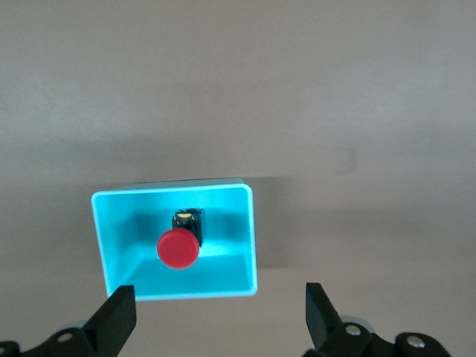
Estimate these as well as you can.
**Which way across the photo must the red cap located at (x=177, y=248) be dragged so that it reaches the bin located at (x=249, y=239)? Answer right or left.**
right

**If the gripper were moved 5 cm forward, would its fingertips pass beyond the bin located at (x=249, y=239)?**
No

